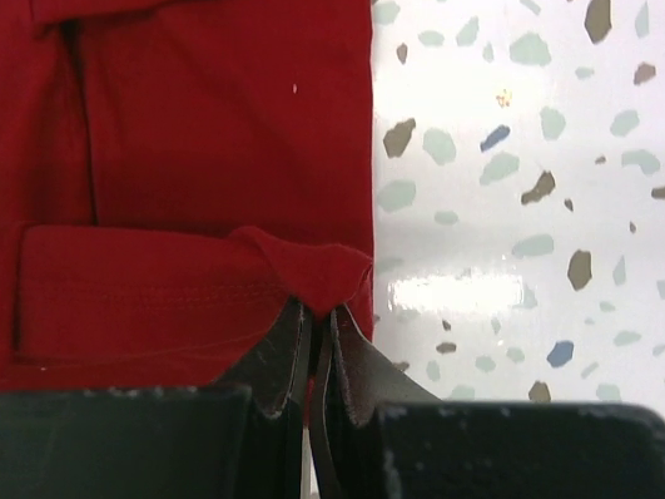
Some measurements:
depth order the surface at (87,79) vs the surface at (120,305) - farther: The surface at (87,79)
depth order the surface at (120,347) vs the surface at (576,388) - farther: The surface at (576,388)
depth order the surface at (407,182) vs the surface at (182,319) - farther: The surface at (407,182)
